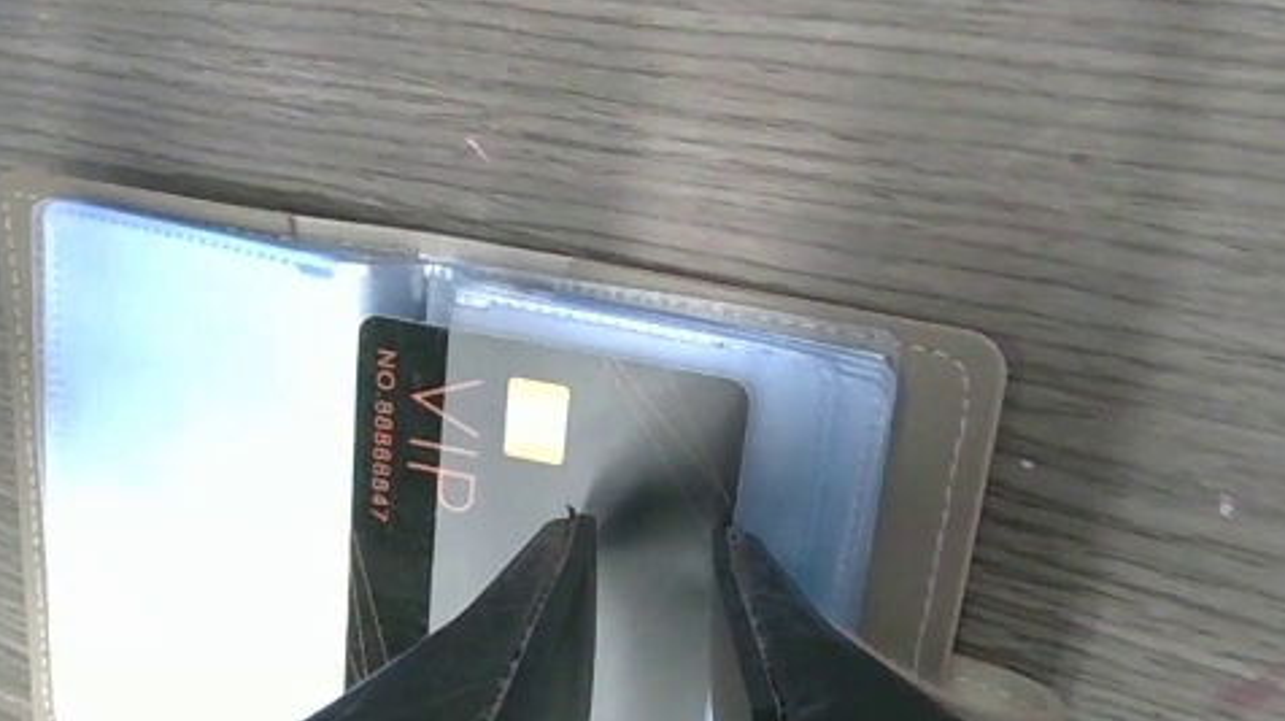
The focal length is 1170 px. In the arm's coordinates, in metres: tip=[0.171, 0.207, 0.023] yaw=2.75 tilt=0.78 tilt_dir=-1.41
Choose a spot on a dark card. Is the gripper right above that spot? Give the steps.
Dark card: at (519, 433)
Where the gripper would land: (664, 542)
Gap right in the image: about -0.021 m
Gap up in the image: about 0.013 m
Image right, in the arm's axes = (cos(yaw), sin(yaw)) = (cos(2.75), sin(2.75)) = (-0.924, 0.382)
Image up, in the arm's axes = (-sin(yaw), cos(yaw)) = (-0.382, -0.924)
Move = gap right * image right + gap up * image up = -0.021 * (-0.924, 0.382) + 0.013 * (-0.382, -0.924) = (0.014, -0.020) m
Goal = tip + move = (0.171, 0.207) + (0.014, -0.020) = (0.185, 0.187) m
Length of the move = sqrt(0.014^2 + (-0.020)^2) = 0.024 m
Lined up (within 0.02 m)? 0.024 >= 0.02, so no
